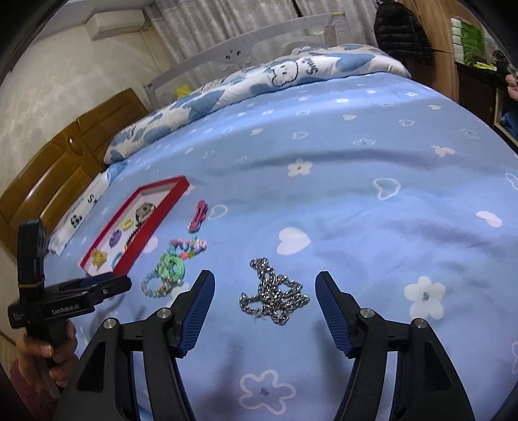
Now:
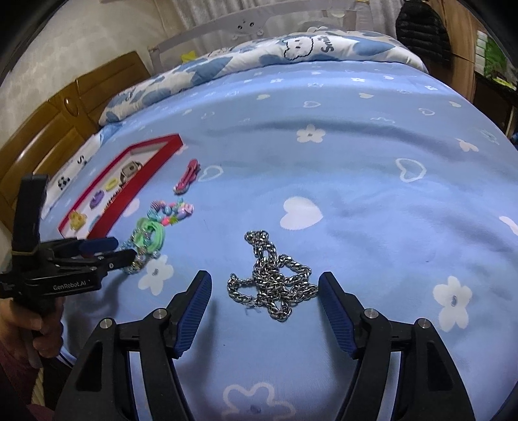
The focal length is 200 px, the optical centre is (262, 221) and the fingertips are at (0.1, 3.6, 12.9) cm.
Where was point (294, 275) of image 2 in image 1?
[289, 289]
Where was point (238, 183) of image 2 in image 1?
[240, 219]
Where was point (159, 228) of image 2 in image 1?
[180, 261]
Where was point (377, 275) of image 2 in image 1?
[354, 283]
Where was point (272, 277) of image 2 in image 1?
[273, 293]
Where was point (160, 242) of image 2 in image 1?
[182, 273]
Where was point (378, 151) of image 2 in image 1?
[359, 175]
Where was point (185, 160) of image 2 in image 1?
[194, 201]
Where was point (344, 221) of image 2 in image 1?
[327, 242]
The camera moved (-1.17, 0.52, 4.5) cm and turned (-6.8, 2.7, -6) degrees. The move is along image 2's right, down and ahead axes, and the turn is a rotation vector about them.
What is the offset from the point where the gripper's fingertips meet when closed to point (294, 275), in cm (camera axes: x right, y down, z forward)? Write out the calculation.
Same point in image 1: (289, 289)
Lens distortion: small
Corrected for the turn = (289, 289) rotated by (6.8, -2.7, 6) degrees = (273, 265)
Disparity in x = 273 − 294 = -21 px
Pixels from centre = 273 − 262 = 11 px
Depth = (focal length × move right − pixels from centre × move ahead) / disparity = (200 × (-1.17) − 11 × 4.5) / (-21) = (-234 − 49.5) / (-21) = -283.5 / (-21) = 13.5 cm
Right of the camera = (x − centre x) × depth / focal length = (294 − 262) × 13.5 / 200 = 2.2 cm
Down from the camera = (y − centre y) × depth / focal length = (275 − 221) × 13.5 / 200 = 3.6 cm
Offset = (right, down, depth) − fingertips = (2.2, 3.6, 13.5) − (0.1, 3.6, 12.9) = (2.1, 0.0, 0.6) cm
Would closing now pinch that exact spot? maybe
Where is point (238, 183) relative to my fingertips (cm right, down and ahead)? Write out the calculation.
Same point in image 1: (240, 219)
Lens distortion: small
Corrected for the turn = (240, 219) rotated by (6.8, -2.7, 6) degrees = (232, 192)
Disparity in y = 192 − 183 = 9 px, too small to triangulate
Depth by eye ≈ 22.5 cm
Right of the camera ≈ -2.8 cm
Down from the camera ≈ -4.4 cm
Offset = (right, down, depth) − fingertips = (-2.8, -4.4, 22.5) − (0.1, 3.6, 12.9) = (-2.9, -8.0, 9.6) cm
Would closing now pinch that exact spot? no
